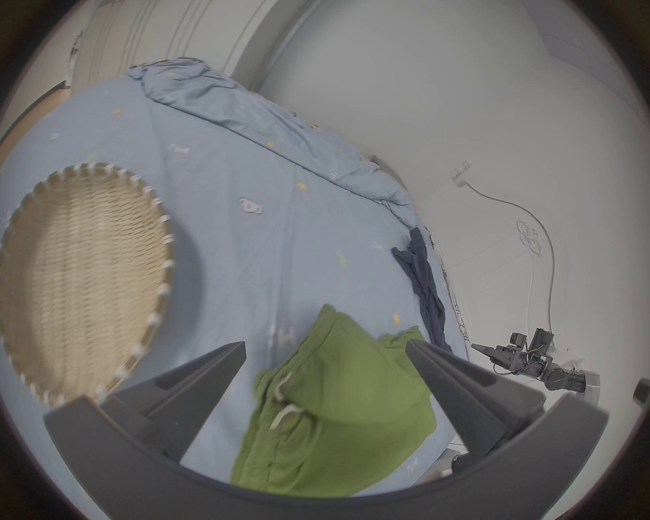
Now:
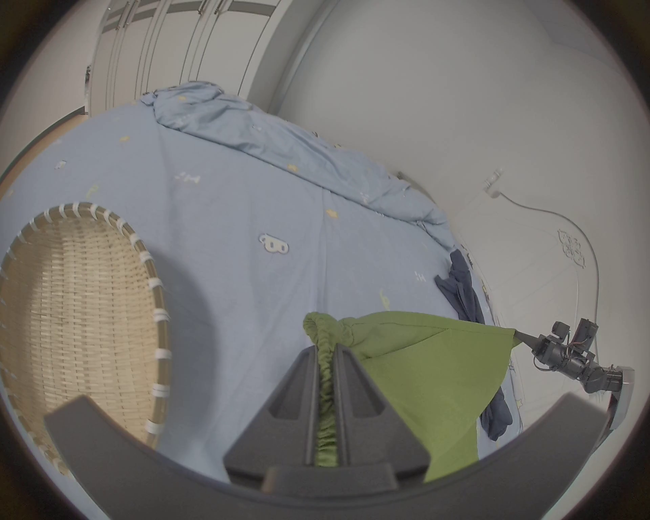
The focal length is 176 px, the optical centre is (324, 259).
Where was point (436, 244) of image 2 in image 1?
[399, 222]
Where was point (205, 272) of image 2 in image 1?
[195, 223]
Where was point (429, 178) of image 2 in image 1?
[402, 164]
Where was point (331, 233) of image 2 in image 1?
[299, 202]
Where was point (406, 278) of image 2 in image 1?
[364, 245]
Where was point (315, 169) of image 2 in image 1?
[290, 147]
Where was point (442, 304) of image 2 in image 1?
[397, 271]
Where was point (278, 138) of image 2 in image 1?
[258, 117]
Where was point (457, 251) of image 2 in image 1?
[416, 229]
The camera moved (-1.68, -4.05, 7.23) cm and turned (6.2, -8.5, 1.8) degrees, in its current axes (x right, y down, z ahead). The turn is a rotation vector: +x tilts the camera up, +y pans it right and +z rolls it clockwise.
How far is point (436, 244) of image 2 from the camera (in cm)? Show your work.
In image 1: (399, 222)
Lens distortion: too large to triangulate
Depth by eye ≈ 73.9 cm
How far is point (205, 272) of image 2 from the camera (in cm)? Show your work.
In image 1: (195, 223)
Lens distortion: too large to triangulate
Depth by eye ≈ 20.1 cm
